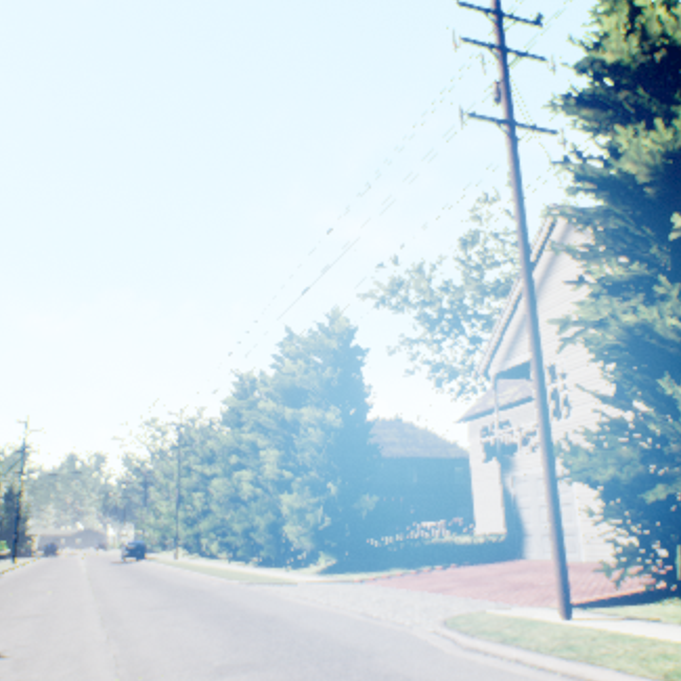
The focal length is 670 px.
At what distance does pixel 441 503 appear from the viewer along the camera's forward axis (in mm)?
63055

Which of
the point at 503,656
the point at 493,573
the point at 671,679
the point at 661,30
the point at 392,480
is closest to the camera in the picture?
the point at 671,679

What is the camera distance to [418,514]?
6226 centimetres

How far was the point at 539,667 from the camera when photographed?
7449 mm

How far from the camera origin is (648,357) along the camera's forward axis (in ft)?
37.0

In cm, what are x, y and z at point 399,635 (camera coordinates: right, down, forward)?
(86, 436, 983)

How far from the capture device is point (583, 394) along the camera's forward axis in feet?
68.7

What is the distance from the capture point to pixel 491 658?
26.5 ft

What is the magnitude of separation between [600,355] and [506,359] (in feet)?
41.4

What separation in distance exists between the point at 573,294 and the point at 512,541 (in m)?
8.94

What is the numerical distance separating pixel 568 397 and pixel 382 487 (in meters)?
41.3

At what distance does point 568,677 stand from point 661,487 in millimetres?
3982

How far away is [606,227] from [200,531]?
44.3 metres

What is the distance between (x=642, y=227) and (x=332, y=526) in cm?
1816

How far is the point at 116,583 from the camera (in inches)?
962

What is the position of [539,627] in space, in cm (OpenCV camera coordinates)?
(288, 417, 972)

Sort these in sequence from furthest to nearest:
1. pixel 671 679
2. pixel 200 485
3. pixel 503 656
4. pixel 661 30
pixel 200 485
pixel 661 30
pixel 503 656
pixel 671 679

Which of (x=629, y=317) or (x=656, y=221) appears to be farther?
(x=656, y=221)

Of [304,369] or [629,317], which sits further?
[304,369]

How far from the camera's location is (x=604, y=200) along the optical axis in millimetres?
12408

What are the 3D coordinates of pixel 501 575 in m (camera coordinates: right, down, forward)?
(4.61, 6.74, 19.21)

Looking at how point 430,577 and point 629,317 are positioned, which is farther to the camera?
point 430,577

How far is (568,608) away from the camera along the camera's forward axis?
417 inches
